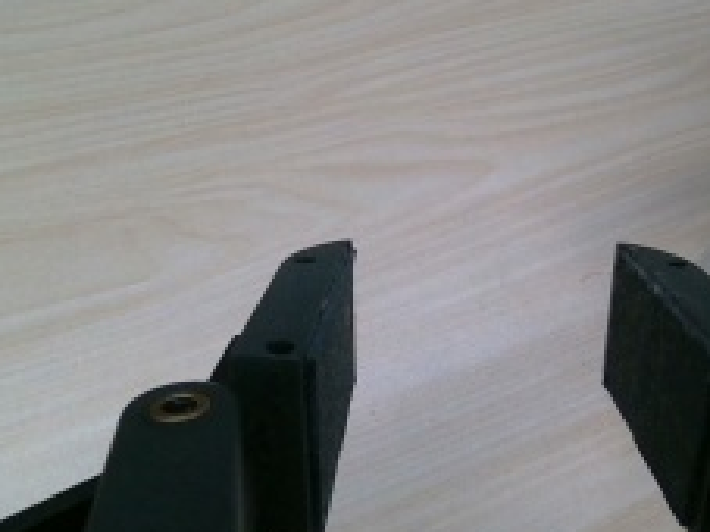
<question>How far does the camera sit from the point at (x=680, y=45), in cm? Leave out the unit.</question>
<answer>31.5</answer>
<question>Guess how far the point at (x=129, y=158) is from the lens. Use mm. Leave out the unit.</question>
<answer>252</answer>
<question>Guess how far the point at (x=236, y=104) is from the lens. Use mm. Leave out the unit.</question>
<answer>271</answer>
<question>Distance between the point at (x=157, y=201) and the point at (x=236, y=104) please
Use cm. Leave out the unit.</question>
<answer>5.5</answer>
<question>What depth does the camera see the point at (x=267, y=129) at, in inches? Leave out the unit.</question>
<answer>10.4</answer>
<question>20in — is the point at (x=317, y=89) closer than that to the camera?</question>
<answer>Yes</answer>
